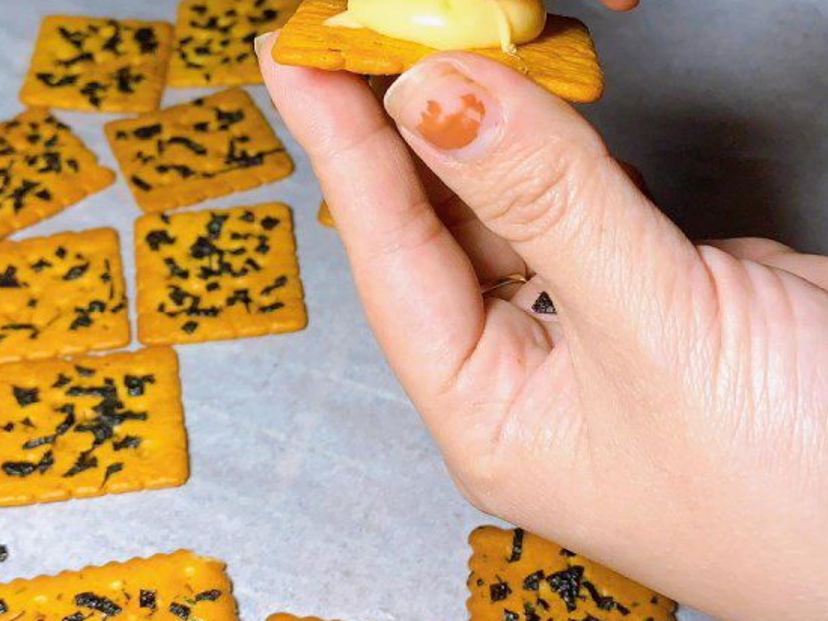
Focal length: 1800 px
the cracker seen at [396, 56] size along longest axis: 6 centimetres
